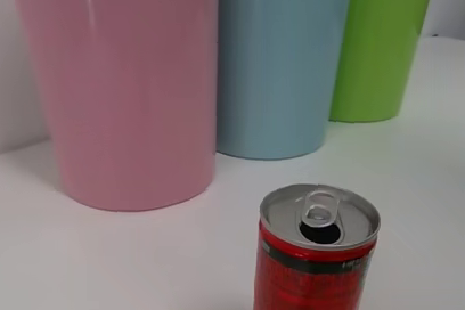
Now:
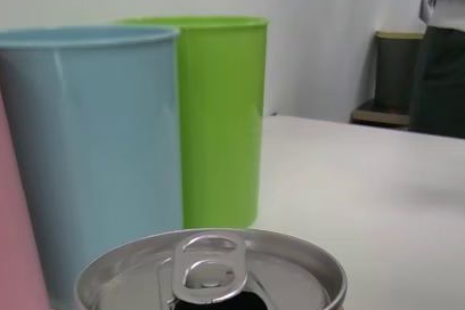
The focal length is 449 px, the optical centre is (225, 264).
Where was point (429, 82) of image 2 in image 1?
out of view
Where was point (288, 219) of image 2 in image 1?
[429, 120]
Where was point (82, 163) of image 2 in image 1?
[262, 12]
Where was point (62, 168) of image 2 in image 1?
[245, 15]
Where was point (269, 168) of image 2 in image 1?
[418, 78]
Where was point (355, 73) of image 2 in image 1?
out of view
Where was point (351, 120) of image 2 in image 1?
out of view
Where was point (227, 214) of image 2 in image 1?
[370, 102]
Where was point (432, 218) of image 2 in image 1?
out of view
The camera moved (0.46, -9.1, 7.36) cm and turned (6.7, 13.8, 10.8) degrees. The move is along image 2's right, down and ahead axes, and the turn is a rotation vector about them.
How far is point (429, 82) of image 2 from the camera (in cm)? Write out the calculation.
Same point in image 1: out of view, so can't triangulate
Depth ≈ 112.8 cm
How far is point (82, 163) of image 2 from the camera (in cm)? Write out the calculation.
Same point in image 1: (262, 12)
Lens distortion: small
Without the rotation = (262, 12) rotated by (-6.7, -13.8, -10.8) degrees = (113, 80)
Parallax in y = 80 - 163 = -83 px
Pixels from centre = 80 - 264 = -184 px
Depth = (focal length * move down - pixels from centre * move ahead) / parallax = (449 * (-9.1) - (-184) * 7.36) / (-83) = (-4085.9 - (-1354.24)) / (-83) = -2731.66 / (-83) = 32.9 cm
